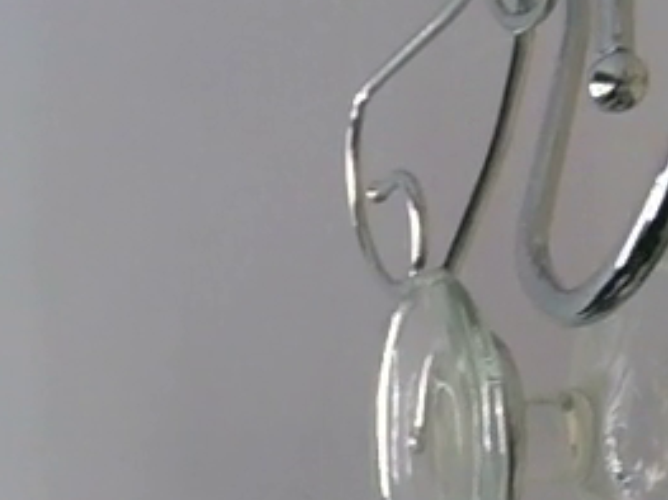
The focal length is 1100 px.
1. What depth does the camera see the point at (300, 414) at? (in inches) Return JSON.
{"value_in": 21.4}
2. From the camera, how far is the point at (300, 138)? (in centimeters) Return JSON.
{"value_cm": 52.7}
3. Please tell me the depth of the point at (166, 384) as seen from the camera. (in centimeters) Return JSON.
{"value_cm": 53.2}
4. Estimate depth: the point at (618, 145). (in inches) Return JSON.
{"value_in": 21.6}
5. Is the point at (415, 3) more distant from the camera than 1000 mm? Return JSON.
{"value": false}
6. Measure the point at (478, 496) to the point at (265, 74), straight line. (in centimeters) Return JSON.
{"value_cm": 37.6}
